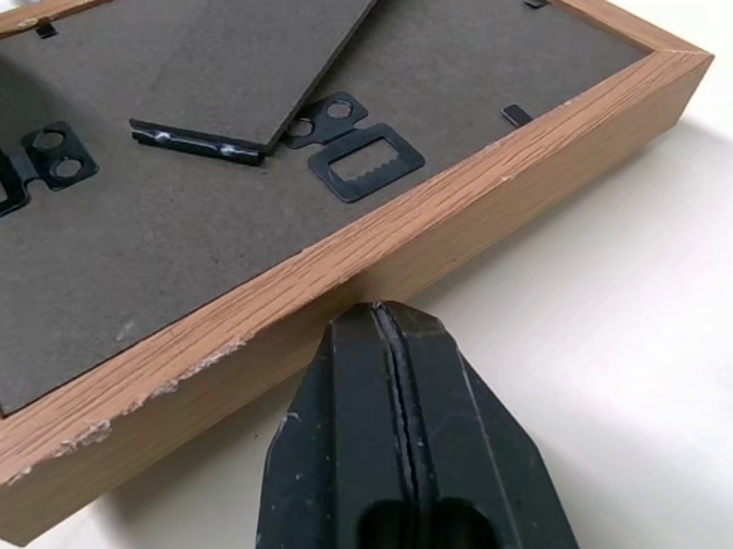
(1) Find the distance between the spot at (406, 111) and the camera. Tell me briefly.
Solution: That's 11.8 cm.
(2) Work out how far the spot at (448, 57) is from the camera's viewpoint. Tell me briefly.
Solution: Somewhere near 13.0 cm.
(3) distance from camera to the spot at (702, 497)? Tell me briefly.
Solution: 10.2 cm or so.
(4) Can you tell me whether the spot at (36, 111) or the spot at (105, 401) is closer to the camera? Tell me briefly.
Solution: The spot at (105, 401), it seems.
